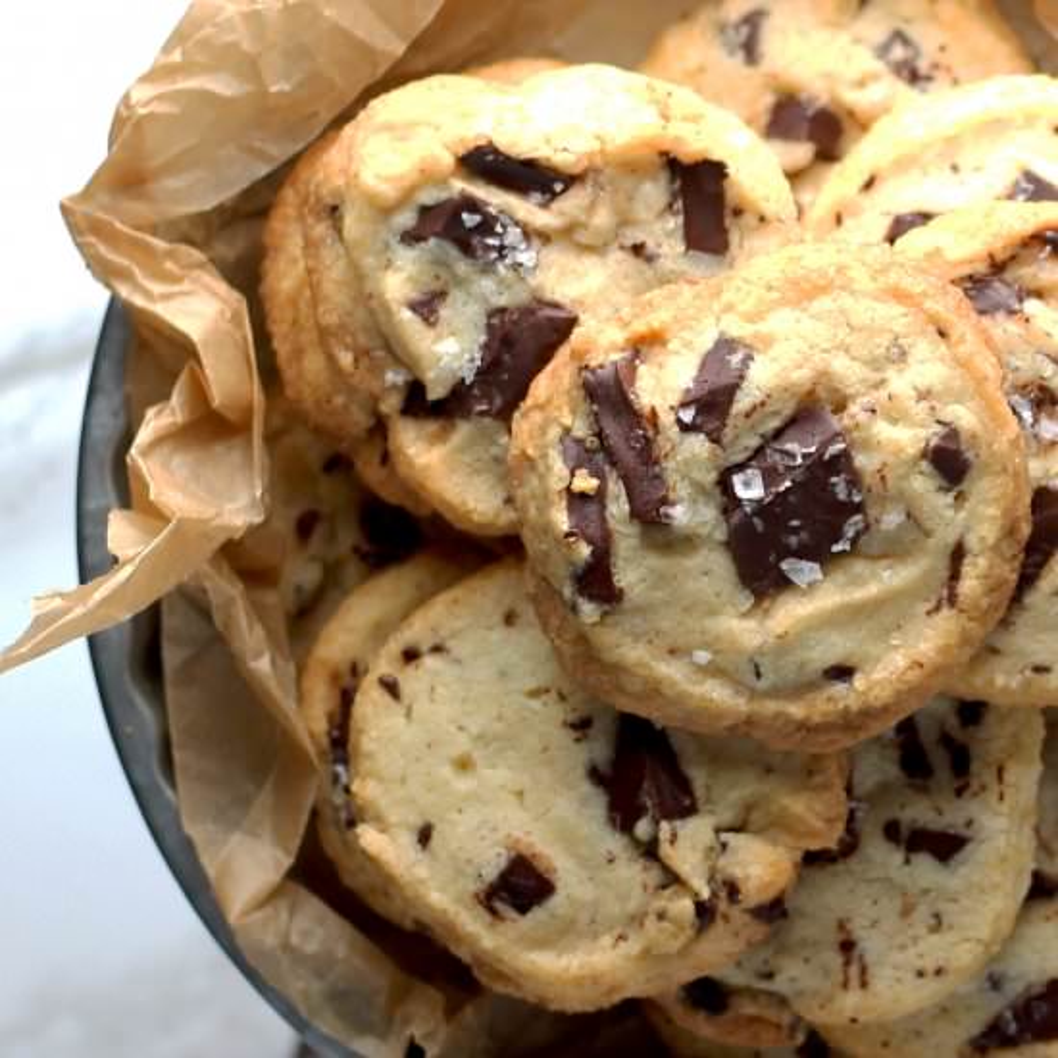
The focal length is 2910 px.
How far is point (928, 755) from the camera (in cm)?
45.4
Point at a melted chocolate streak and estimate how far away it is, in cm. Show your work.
Location: (628, 437)
Edge pixels: (604, 364), (654, 524)
Size in the image = sqrt((654 - 604)^2 + (524 - 364)^2) = 168 px
Actual size: about 2.4 cm
Depth = focal length * actual size / size in the image = 2910 * 2.4 / 168 = 41.6 cm
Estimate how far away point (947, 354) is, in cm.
40.9
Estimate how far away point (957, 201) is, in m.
0.449
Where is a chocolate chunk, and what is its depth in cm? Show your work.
Location: (793, 504)
Edge pixels: (756, 595), (830, 414)
Size in the image = sqrt((830 - 756)^2 + (595 - 414)^2) = 196 px
Actual size: about 2.7 cm
Depth = focal length * actual size / size in the image = 2910 * 2.7 / 196 = 40.1 cm
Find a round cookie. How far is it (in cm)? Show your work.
Location: (774, 497)
Edge pixels: (539, 612), (1001, 393)
Size in the image = sqrt((1001 - 539)^2 + (612 - 393)^2) = 511 px
Actual size: about 7.2 cm
Depth = focal length * actual size / size in the image = 2910 * 7.2 / 511 = 41.0 cm
